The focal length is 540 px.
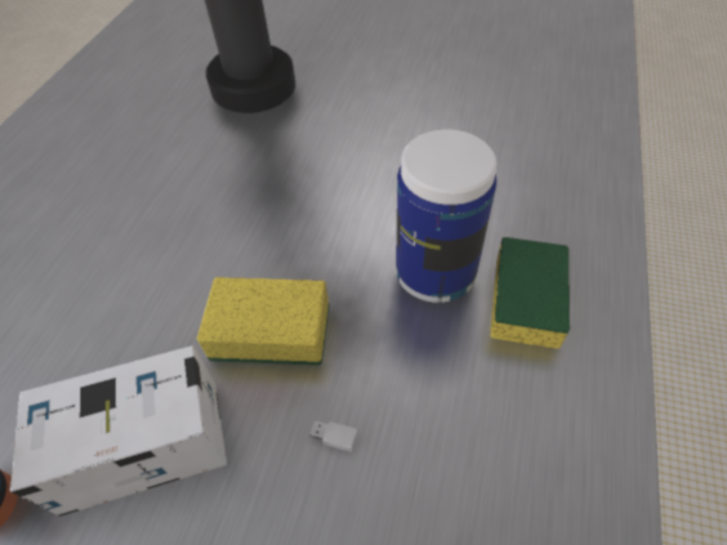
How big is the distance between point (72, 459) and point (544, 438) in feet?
1.106

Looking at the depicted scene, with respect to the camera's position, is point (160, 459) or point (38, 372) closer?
point (160, 459)

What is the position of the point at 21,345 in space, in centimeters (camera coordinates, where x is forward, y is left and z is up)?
(48.7, 30.5, -6.6)

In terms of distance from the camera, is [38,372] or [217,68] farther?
[217,68]

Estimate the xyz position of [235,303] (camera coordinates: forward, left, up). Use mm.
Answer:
(460, 109, -26)

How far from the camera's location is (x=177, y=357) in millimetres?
398

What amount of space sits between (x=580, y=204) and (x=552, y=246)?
0.106 m

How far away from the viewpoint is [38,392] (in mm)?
386

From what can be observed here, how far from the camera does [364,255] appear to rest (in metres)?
0.535

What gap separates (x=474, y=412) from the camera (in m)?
0.433

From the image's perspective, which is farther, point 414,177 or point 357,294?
point 357,294

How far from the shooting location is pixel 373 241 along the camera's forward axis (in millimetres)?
545

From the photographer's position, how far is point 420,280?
47.1 cm

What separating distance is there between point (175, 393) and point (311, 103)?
0.435m

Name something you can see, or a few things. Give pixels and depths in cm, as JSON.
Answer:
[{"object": "USB stick", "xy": [334, 434], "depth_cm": 41.7}, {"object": "sponge", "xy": [264, 321], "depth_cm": 44.8}, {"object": "jar", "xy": [442, 213], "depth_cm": 39.7}]

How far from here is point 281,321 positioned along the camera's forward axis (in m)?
0.447

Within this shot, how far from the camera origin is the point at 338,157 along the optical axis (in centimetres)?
62.4

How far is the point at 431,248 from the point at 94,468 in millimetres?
283
